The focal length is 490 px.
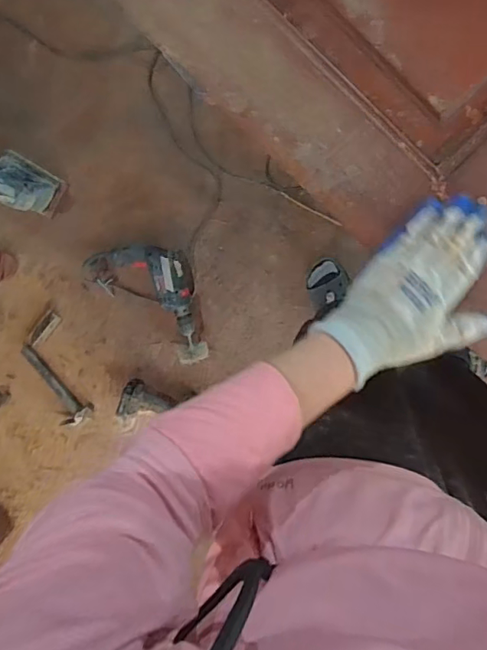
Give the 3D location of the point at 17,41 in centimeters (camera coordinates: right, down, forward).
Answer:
(-58.8, -73.4, 116.6)

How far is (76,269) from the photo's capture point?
1341mm

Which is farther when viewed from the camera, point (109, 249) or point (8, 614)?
point (109, 249)

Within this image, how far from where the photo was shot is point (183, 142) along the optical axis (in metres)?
1.154

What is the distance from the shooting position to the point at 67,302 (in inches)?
54.30

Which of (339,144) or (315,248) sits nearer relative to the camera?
(339,144)

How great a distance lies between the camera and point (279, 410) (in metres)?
0.388

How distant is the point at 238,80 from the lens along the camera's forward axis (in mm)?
440

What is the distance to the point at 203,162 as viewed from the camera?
1167mm

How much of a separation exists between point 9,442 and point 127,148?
94.6 centimetres

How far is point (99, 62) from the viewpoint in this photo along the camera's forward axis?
3.731ft

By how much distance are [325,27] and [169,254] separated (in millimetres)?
888

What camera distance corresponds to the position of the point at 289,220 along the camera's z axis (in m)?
1.188

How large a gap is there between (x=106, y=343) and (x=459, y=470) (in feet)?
3.308

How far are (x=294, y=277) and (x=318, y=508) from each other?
85.2 cm

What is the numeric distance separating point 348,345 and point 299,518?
0.144 m

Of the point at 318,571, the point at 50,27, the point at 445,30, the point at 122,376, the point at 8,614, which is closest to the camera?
the point at 8,614

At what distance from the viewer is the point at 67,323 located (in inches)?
55.33

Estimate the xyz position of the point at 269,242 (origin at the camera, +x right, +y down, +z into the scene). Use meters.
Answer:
(0.069, -0.219, 1.225)

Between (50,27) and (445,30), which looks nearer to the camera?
(445,30)

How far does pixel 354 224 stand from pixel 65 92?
1.045 m

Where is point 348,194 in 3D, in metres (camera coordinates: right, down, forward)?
(0.105, -0.131, 0.464)

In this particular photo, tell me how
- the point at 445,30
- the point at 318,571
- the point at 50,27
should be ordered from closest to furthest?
1. the point at 318,571
2. the point at 445,30
3. the point at 50,27
